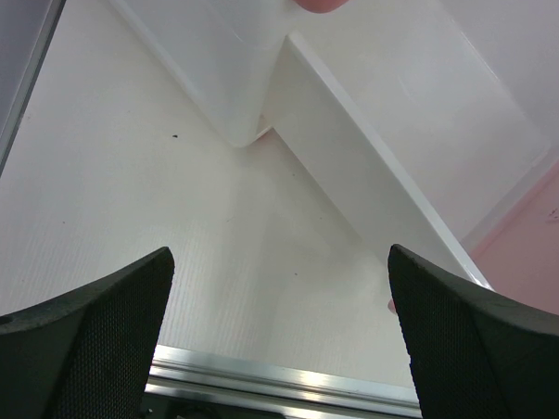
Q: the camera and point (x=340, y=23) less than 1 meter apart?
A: Yes.
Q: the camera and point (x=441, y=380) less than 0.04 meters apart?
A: No.
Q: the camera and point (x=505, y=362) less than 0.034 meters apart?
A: No.
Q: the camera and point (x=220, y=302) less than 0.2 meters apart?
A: No.
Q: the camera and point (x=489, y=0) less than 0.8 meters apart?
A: Yes.
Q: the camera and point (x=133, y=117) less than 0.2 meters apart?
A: No.
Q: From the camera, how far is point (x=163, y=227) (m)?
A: 0.415
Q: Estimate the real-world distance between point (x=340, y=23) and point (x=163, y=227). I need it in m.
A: 0.299
